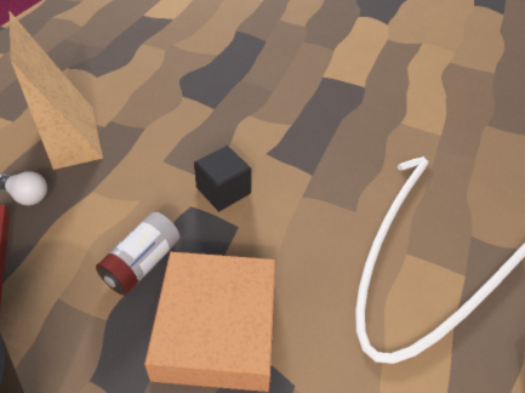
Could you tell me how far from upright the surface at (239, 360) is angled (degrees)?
90 deg
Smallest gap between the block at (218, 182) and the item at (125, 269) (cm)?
3.8 cm
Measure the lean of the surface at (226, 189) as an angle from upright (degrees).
1 deg
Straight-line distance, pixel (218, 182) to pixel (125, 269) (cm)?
8.4 cm
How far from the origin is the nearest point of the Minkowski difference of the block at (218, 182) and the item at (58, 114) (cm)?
8.3 cm
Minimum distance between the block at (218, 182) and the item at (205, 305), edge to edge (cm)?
5.2 cm
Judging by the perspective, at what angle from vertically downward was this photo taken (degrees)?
41 deg
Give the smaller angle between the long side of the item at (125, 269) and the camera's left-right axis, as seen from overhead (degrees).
57 deg
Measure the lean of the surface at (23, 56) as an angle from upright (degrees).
21 deg
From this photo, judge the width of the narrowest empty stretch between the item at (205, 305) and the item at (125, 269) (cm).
0.9 cm
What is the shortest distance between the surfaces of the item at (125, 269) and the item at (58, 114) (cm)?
8.7 cm
